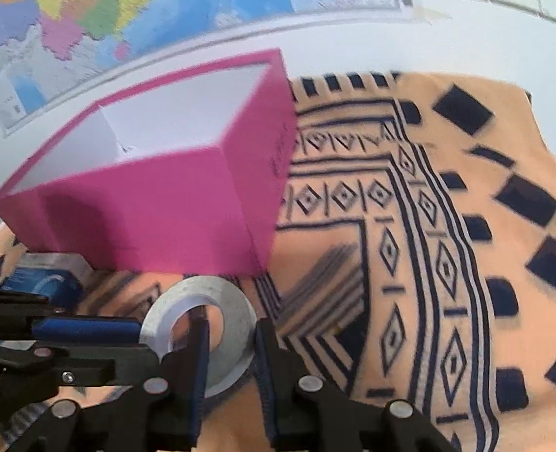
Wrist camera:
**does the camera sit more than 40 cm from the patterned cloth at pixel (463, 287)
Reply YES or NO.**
NO

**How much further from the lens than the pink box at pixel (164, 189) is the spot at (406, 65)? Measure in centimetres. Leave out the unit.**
15.5

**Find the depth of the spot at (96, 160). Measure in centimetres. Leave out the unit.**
38.5

